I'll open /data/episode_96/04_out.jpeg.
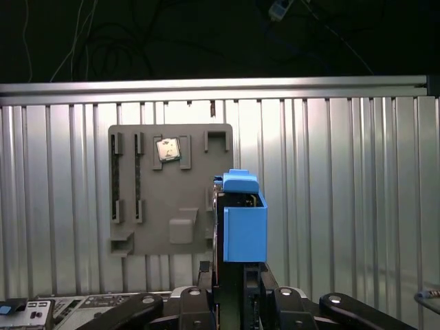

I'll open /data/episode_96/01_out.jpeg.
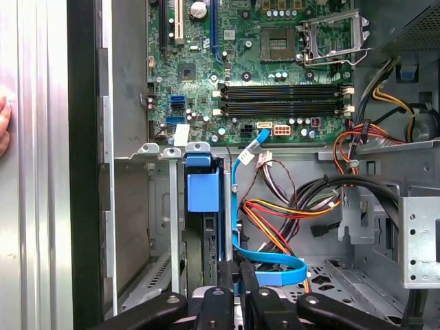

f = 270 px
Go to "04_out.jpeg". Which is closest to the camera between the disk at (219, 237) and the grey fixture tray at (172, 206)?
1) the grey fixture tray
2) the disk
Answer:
2
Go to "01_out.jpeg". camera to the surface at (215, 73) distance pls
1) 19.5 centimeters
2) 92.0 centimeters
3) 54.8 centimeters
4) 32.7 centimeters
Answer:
4
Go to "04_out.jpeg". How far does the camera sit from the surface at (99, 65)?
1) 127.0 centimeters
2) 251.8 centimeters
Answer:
1
